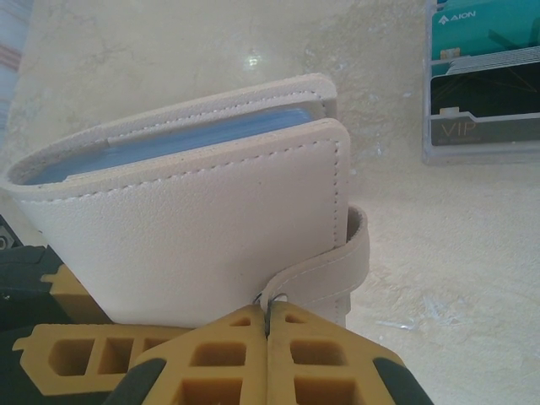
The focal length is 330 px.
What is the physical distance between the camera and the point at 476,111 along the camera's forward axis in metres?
0.20

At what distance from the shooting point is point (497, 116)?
19.9 cm

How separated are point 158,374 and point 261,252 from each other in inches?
1.51

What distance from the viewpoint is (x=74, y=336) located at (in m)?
0.09

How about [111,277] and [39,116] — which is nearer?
[111,277]

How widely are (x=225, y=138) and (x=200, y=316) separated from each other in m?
0.06

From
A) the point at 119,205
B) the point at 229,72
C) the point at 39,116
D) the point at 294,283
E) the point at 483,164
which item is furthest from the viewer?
the point at 39,116

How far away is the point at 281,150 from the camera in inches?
2.78

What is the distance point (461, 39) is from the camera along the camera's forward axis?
19.9 cm

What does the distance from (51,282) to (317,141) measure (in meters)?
0.10

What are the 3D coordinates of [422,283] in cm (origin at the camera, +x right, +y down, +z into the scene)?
(10.9, 5.8, 23.3)

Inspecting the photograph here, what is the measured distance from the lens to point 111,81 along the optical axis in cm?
41.6

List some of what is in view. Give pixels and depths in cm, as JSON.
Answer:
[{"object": "credit cards", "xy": [161, 143], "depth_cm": 8.1}, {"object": "cream card holder", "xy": [203, 219], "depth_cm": 7.7}]

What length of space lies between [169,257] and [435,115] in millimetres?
197

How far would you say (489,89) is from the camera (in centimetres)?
19.2

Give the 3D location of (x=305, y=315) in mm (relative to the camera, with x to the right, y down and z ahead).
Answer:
(9, 29, 82)

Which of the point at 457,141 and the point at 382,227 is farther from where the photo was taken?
the point at 382,227

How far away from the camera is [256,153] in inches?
2.74
